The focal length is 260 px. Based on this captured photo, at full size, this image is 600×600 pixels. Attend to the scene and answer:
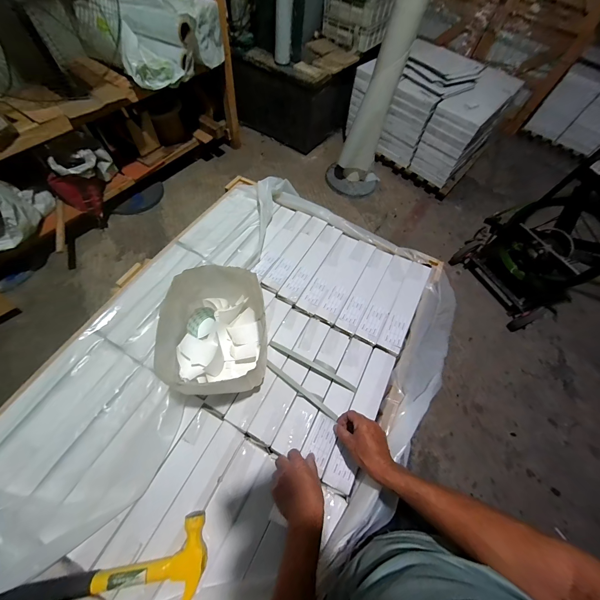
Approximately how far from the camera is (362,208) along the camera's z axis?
2114 millimetres

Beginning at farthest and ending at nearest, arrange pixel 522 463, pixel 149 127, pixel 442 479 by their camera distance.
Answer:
pixel 149 127 → pixel 522 463 → pixel 442 479

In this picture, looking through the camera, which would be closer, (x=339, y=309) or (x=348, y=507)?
(x=348, y=507)

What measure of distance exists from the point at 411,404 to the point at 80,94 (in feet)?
6.980

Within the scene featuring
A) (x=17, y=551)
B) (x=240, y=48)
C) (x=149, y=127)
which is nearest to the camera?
(x=17, y=551)

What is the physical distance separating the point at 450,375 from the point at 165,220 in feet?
6.883

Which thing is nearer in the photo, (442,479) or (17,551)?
(17,551)

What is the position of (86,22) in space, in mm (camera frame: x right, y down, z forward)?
(-1104, -1433, 1352)

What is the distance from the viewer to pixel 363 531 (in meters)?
0.491

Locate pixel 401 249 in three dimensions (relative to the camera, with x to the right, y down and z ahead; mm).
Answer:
(328, -164, 847)

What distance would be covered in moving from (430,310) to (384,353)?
0.224m

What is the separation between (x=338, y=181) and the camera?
7.105 feet

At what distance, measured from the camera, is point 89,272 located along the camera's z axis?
157.8 cm

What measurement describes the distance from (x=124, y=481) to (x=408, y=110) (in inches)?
106.62

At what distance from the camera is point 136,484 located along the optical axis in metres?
0.511

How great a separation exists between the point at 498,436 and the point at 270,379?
1494 millimetres

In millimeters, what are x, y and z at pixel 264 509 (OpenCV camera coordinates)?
(-70, 410, 512)

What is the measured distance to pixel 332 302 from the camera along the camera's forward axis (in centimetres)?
72.7

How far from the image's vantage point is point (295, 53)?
1950mm

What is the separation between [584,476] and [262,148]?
3145 mm

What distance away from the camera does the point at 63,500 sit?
491 mm

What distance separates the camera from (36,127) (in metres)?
1.194

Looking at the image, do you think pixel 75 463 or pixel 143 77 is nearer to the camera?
pixel 75 463
